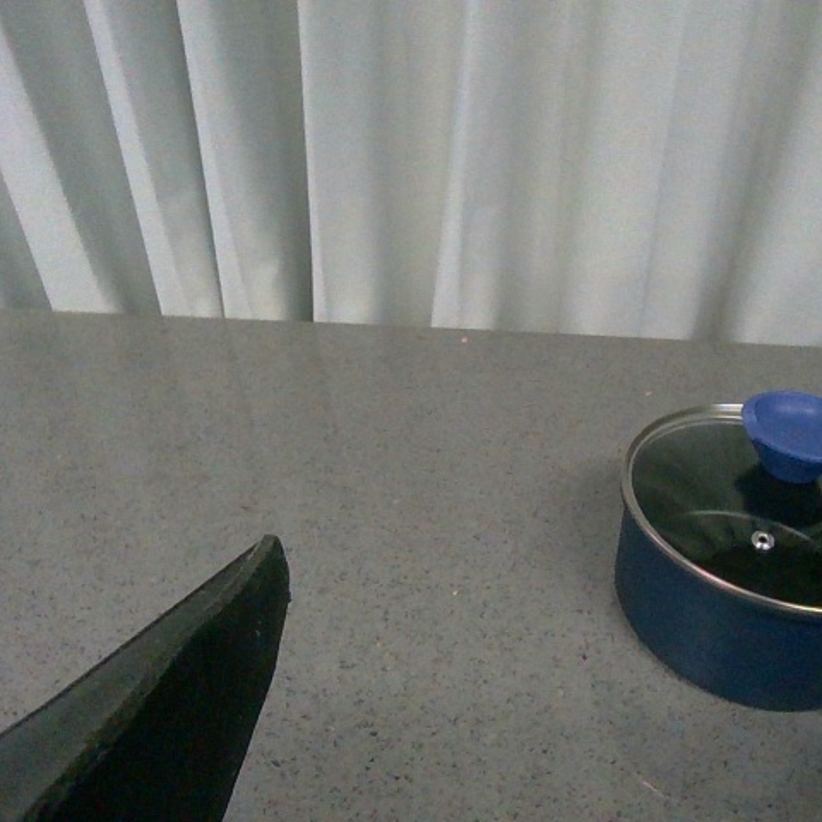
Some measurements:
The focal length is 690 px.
(1) I need to know whether the pot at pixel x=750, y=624 is less than 10 cm from the hand's fingertips. Answer yes or no.
Solution: no
